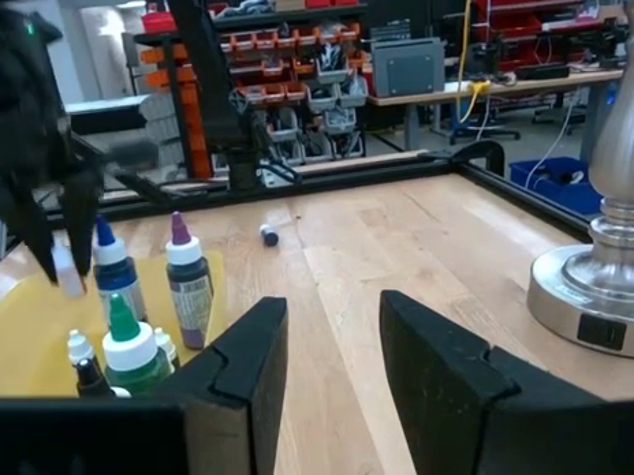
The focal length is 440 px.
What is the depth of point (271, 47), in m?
2.176
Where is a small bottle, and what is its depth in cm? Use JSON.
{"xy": [190, 284], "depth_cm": 35.6}
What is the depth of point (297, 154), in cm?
241.5
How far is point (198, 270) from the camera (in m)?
0.356
